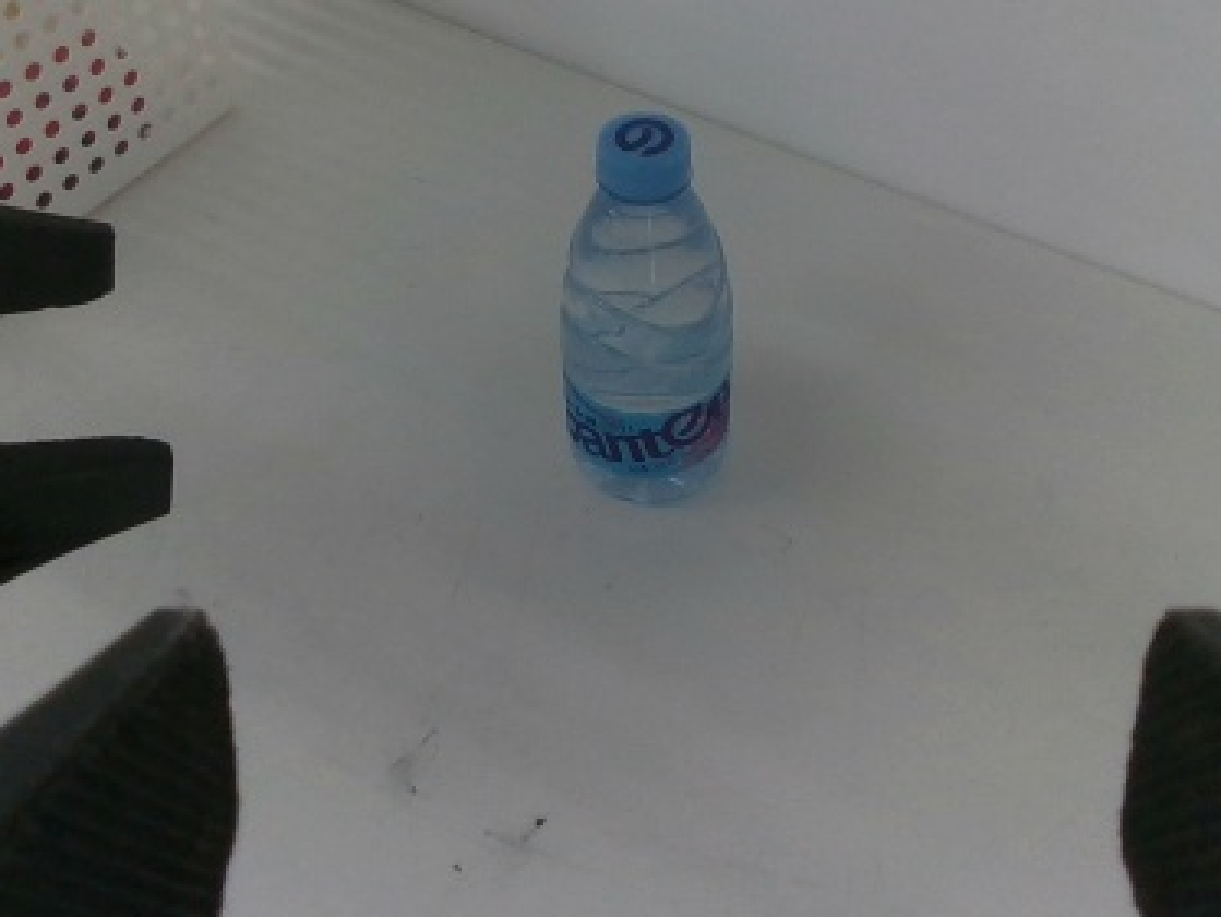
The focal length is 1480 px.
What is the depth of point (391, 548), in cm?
58.2
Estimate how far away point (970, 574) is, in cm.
57.3
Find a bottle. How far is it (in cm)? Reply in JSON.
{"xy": [649, 293], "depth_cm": 50.9}
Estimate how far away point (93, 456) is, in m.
0.321
